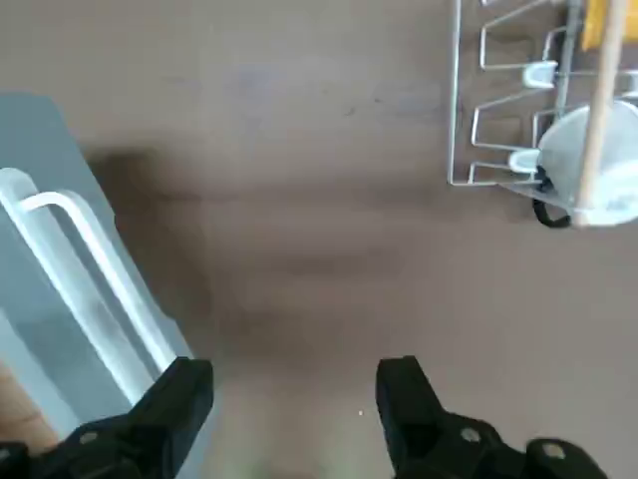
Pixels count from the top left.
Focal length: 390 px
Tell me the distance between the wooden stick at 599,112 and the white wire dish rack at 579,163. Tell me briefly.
Roughly 5.2 cm in a straight line.
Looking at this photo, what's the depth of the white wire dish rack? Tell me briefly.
34.3 cm.
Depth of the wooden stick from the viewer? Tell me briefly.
The camera is 30.4 cm from the wooden stick.
